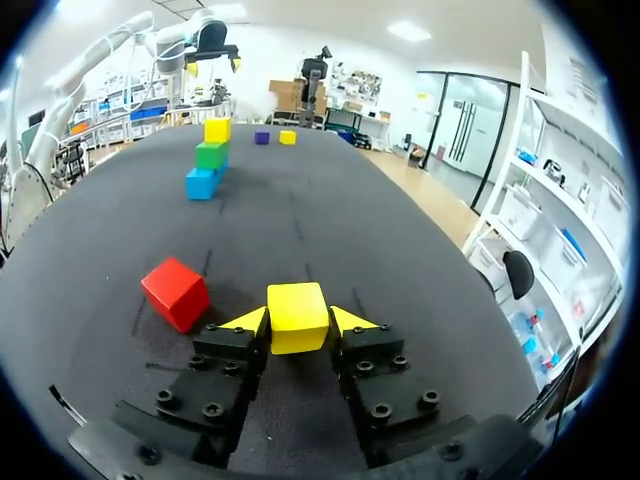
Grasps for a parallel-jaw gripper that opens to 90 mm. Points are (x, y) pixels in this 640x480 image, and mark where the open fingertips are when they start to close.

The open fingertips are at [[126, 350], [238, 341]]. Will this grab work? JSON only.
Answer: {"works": false, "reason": "slips"}

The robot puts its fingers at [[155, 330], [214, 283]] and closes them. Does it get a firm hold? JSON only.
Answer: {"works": true}

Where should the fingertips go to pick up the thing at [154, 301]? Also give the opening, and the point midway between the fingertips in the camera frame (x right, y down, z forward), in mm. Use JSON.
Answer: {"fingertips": [[132, 305], [232, 301]], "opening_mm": 75, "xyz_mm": [-83, 47, 115]}

